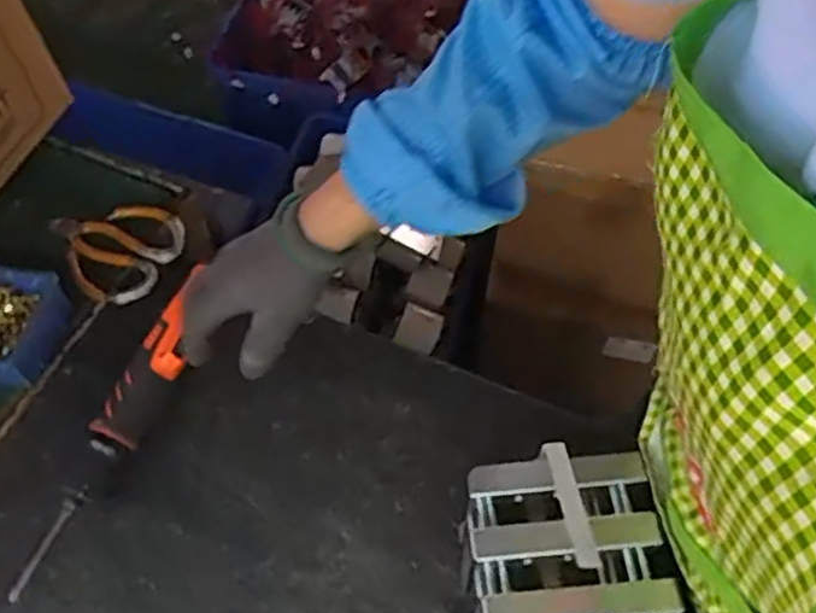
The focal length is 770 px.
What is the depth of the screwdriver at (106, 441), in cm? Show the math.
Edge pixels: (181, 330), (7, 602)
True span across the view ≈ 26.5 cm
Apparent span = √((181 - 7)² + (602 - 330)²) = 323 px
Distance = focal length · true span / apparent span = 770 · 26.5 / 323 = 63.2 cm
